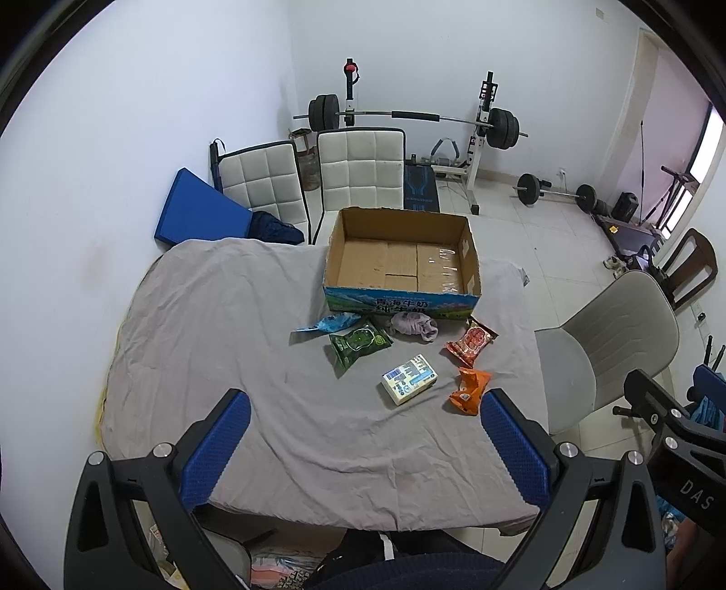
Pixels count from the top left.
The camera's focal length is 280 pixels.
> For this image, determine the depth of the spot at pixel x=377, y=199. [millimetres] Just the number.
1271
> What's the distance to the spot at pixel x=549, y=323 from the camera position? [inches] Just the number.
54.7
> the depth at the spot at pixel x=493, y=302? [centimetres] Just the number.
65.0
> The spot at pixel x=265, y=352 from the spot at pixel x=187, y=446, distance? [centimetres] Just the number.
54.1
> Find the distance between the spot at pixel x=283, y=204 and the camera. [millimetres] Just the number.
1207
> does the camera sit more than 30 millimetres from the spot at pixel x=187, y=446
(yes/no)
yes
